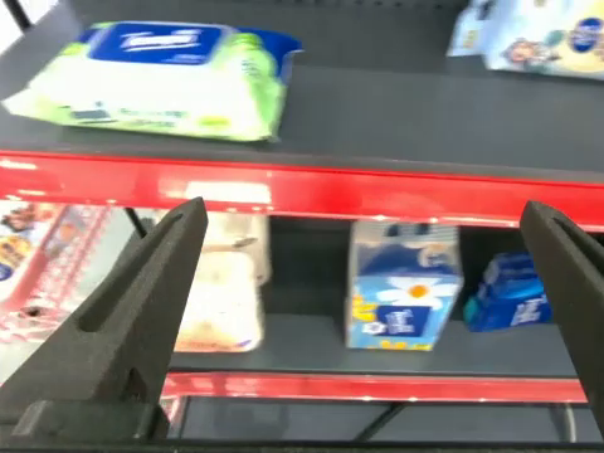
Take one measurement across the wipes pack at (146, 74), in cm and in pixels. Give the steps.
True size ~ 18.0 cm
Edge pixels: (46, 66), (286, 87)
Size in pixels = sqrt((286 - 46)**2 + (87 - 66)**2) = 241 px
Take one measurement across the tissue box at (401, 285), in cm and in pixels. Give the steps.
True size ~ 14.0 cm
Edge pixels: (349, 284), (458, 288)
Size in pixels = sqrt((458 - 349)**2 + (288 - 284)**2) = 109 px
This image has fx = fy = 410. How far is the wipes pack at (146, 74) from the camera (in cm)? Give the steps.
Depth = focal length * true size / size in pixels = 410 * 18.0 / 241 = 30.6 cm
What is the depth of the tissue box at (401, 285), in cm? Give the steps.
Depth = focal length * true size / size in pixels = 410 * 14.0 / 109 = 52.7 cm
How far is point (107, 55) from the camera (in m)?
0.31
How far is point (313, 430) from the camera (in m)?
0.94
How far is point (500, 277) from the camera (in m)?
0.59
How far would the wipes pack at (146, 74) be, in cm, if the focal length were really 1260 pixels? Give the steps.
Depth = focal length * true size / size in pixels = 1260 * 18.0 / 241 = 94.1 cm
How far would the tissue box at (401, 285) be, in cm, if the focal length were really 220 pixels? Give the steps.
Depth = focal length * true size / size in pixels = 220 * 14.0 / 109 = 28.3 cm
